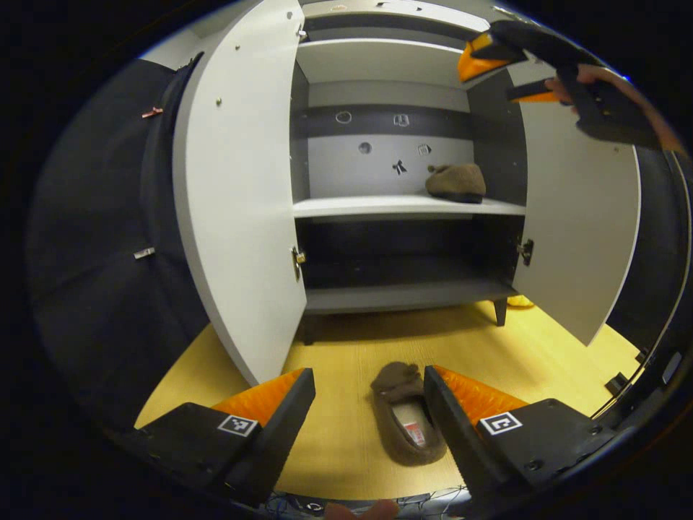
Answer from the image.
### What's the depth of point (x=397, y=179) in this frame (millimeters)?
618 mm

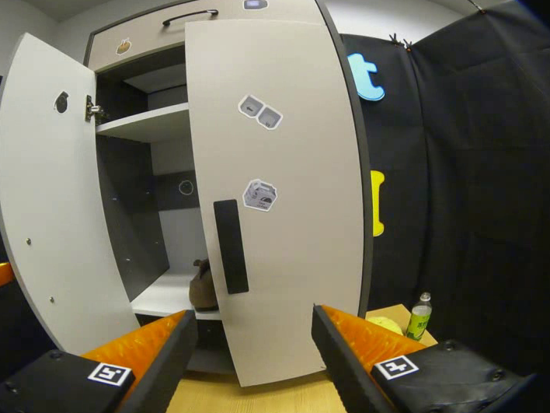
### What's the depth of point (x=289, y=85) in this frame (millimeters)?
347 mm

